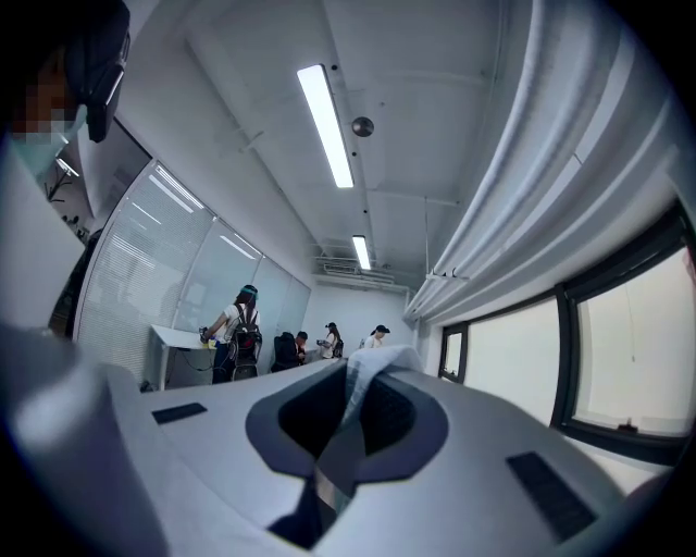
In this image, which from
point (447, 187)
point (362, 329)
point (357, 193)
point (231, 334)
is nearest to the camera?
point (231, 334)

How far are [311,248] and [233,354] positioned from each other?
3.533 m

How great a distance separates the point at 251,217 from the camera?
7.847 feet

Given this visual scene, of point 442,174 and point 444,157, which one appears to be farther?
point 442,174

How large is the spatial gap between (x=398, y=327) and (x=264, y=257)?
3.512 meters

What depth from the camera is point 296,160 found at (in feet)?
6.591

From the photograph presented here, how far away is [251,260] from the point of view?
2556 mm

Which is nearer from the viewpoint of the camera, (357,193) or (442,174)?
(442,174)

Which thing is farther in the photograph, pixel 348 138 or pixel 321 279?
pixel 321 279

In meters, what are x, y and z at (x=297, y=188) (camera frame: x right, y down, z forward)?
(-0.956, -1.562, 2.527)

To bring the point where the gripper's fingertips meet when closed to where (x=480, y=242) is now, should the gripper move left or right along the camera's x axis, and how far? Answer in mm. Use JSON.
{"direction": "right", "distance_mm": 864}

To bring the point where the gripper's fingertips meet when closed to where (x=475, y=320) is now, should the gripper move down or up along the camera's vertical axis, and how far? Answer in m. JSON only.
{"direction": "down", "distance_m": 0.497}

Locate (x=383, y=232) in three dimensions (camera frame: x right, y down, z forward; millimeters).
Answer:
(576, -905, 3033)

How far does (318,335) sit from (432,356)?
9.425 feet

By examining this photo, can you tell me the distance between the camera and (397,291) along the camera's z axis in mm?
4286

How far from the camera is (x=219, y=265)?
1959mm

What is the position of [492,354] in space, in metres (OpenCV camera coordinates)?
(1.536, 0.824, 1.400)

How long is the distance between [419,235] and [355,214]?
49.21 inches

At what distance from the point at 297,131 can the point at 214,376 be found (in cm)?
295.5

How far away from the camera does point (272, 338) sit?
3240 millimetres

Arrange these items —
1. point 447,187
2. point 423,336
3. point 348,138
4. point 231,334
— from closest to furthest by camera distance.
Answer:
1. point 231,334
2. point 348,138
3. point 447,187
4. point 423,336

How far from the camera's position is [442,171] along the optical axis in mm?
1658

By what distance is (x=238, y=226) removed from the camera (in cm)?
217.8

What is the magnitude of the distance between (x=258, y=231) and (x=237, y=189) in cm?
77.9

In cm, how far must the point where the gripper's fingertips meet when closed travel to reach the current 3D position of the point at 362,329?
427.8

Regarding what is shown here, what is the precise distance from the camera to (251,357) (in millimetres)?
1455

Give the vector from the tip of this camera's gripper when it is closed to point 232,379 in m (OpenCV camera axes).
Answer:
(-1.202, 0.942, 1.165)
